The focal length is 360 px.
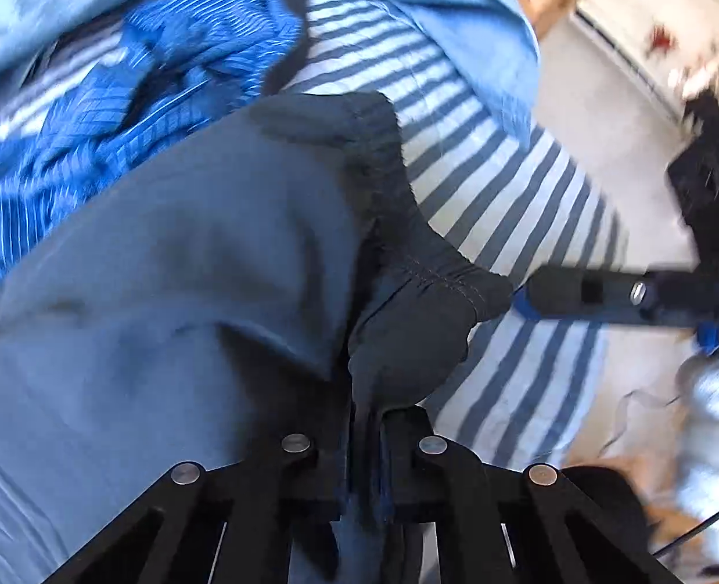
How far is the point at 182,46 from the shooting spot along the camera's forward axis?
0.513ft

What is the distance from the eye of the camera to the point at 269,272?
0.109 meters

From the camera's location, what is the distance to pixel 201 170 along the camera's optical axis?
0.366 ft

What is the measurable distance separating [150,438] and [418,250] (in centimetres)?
11.3

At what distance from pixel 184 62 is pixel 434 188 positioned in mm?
168

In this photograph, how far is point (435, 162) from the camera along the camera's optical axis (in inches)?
8.27

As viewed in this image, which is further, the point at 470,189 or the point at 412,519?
the point at 470,189

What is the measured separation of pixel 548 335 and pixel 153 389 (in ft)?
0.653

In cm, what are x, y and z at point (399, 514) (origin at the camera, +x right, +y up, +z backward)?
(0.8, -4.8, -6.7)

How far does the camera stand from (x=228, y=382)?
9.8 centimetres

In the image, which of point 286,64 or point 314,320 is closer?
point 314,320

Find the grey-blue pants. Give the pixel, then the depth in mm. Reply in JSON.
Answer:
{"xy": [158, 289], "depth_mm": 101}

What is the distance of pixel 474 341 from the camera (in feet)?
0.570

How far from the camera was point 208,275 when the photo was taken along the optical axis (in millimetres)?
105

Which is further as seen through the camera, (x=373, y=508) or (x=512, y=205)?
(x=512, y=205)

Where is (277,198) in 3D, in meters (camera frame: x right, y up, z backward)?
(-0.027, 0.030, -0.112)

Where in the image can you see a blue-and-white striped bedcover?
(524, 197)

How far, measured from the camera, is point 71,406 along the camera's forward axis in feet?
0.301

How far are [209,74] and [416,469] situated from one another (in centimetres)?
20.4
